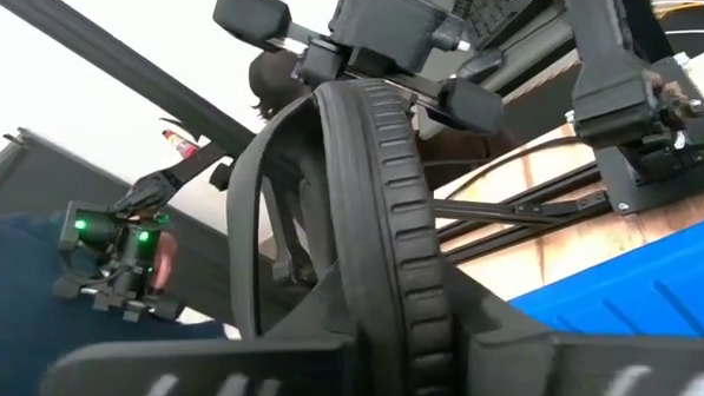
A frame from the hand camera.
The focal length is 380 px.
Between pixel [157, 145] and pixel [445, 323], the nearer to the camera turns out to be pixel [445, 323].
Pixel [473, 52] and pixel [241, 18] differ in depth, and the closer of them is pixel [241, 18].
The z-distance from the camera to pixel [696, 171] is 40.1 centimeters.
The distance of pixel [157, 145] from pixel [94, 127] is about 32.2 centimeters.
Along the camera's viewing axis, pixel [15, 66] is 194.5 centimeters out.
In the real scene, pixel [445, 323] and pixel [473, 52] are separated by 78.4 centimeters, point to point.
